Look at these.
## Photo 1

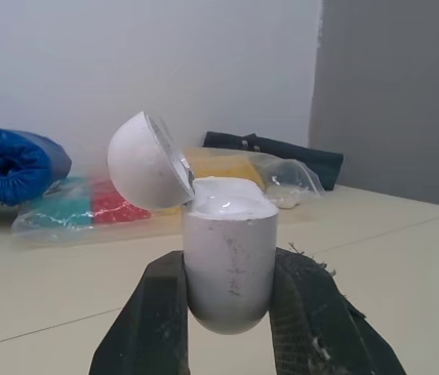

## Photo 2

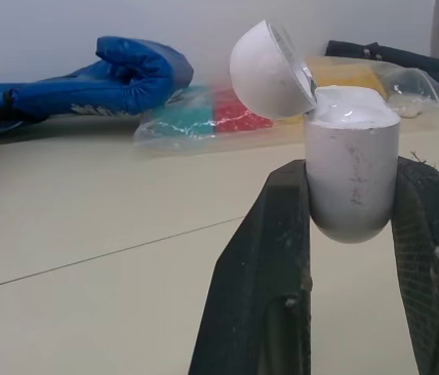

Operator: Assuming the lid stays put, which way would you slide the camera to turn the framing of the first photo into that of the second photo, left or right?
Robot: left
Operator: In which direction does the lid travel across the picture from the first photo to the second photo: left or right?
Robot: right
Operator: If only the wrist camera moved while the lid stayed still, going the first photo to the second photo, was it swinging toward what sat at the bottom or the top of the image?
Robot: the bottom
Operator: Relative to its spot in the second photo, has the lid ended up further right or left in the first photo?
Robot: left
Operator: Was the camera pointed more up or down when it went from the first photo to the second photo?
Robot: down
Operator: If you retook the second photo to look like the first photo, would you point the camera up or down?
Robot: up
